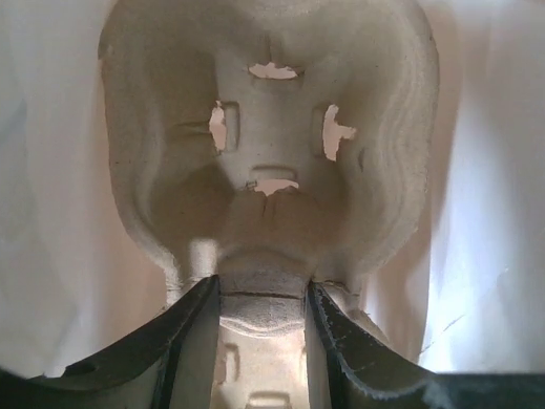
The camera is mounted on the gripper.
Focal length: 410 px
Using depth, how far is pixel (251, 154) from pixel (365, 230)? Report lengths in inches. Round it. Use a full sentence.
The Euclidean distance from pixel (251, 154) to pixel (365, 230) measures 2 in.
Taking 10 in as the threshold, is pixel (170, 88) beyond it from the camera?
No.
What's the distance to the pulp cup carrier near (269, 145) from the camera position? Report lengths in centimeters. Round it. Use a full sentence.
The z-distance from the camera to the pulp cup carrier near (269, 145) is 17 cm.
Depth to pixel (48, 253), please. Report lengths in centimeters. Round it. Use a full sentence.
The range from the camera to pixel (48, 253) is 21 cm.
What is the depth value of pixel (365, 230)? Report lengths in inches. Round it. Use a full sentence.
The range from the camera to pixel (365, 230) is 6 in.
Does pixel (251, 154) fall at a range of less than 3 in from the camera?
No.
